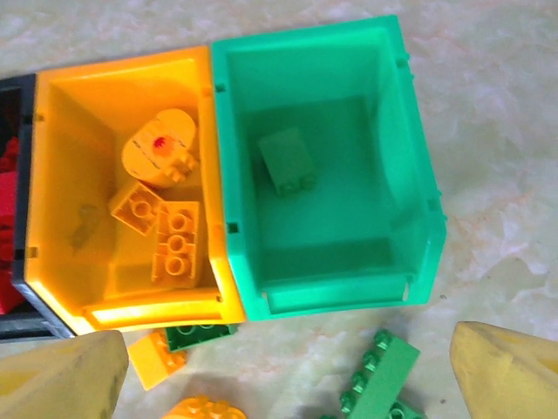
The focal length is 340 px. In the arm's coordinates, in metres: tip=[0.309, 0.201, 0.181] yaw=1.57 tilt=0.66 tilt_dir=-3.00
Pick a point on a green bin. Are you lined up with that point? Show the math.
Green bin: at (417, 175)
Going straight down, the gripper lands at: (311, 309)
Error right in the picture ~ 0.065 m
Error up in the picture ~ 0.074 m
Picture right, in the arm's axes = (cos(yaw), sin(yaw)) = (cos(1.57), sin(1.57)) = (0.001, 1.000)
Picture up, in the arm's axes = (-sin(yaw), cos(yaw)) = (-1.000, 0.001)
Move = error right * picture right + error up * picture up = 0.065 * (0.001, 1.000) + 0.074 * (-1.000, 0.001) = (-0.074, 0.065) m
Goal = tip + move = (0.309, 0.201) + (-0.074, 0.065) = (0.235, 0.266) m
Length of the move = sqrt((-0.074)**2 + 0.065**2) = 0.098 m
Lined up (within 0.02 m)? 0.098 >= 0.02, so no
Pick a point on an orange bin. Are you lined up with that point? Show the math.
Orange bin: at (122, 74)
Going straight down, the gripper lands at: (311, 309)
Error right in the picture ~ -0.116 m
Error up in the picture ~ 0.156 m
Picture right, in the arm's axes = (cos(yaw), sin(yaw)) = (cos(1.57), sin(1.57)) = (0.001, 1.000)
Picture up, in the arm's axes = (-sin(yaw), cos(yaw)) = (-1.000, 0.001)
Move = error right * picture right + error up * picture up = -0.116 * (0.001, 1.000) + 0.156 * (-1.000, 0.001) = (-0.156, -0.116) m
Goal = tip + move = (0.309, 0.201) + (-0.156, -0.116) = (0.153, 0.085) m
Length of the move = sqrt((-0.156)**2 + (-0.116)**2) = 0.194 m
Lined up (within 0.02 m)? 0.194 >= 0.02, so no
